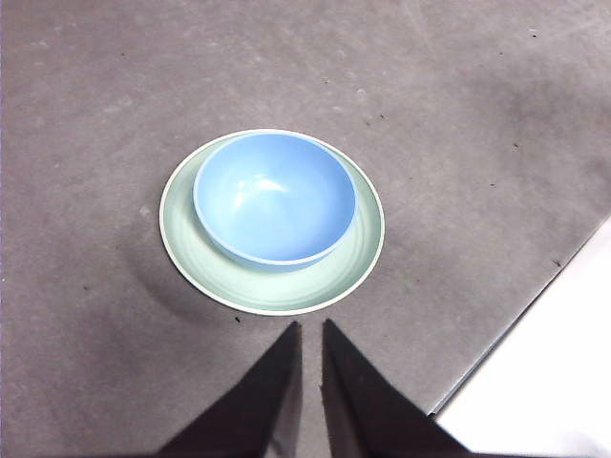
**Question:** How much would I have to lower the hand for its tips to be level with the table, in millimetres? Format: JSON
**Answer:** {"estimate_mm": 228}

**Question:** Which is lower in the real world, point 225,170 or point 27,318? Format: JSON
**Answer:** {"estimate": "point 27,318"}

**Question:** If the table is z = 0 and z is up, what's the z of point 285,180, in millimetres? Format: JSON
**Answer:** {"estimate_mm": 19}

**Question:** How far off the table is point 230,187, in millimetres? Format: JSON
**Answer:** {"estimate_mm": 22}

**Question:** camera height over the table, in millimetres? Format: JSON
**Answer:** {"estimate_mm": 346}

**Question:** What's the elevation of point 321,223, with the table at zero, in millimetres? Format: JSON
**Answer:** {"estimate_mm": 18}

